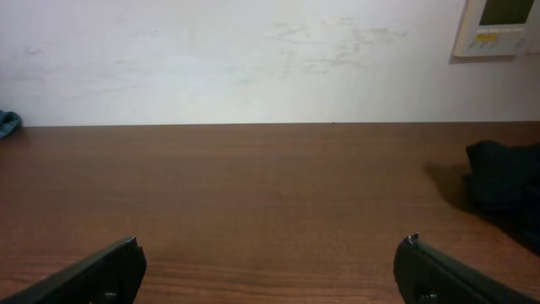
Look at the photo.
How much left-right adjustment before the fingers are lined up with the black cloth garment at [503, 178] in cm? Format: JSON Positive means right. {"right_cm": 28.0}
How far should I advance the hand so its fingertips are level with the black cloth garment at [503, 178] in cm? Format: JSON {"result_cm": 21.1}
